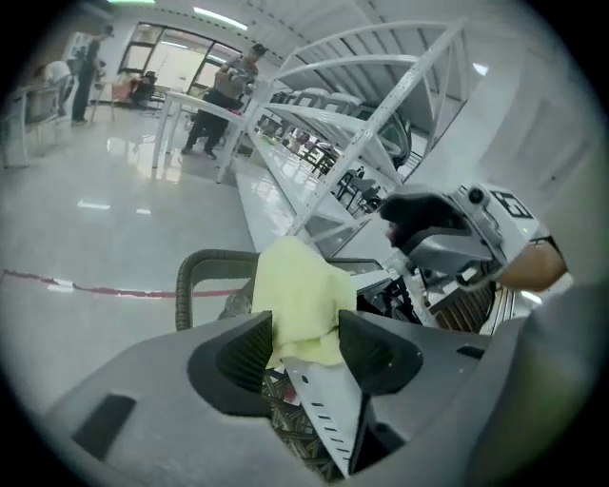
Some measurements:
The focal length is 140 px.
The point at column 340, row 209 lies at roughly 102 cm from the camera.
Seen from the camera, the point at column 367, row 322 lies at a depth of 7 cm.
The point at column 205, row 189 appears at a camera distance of 125 cm.
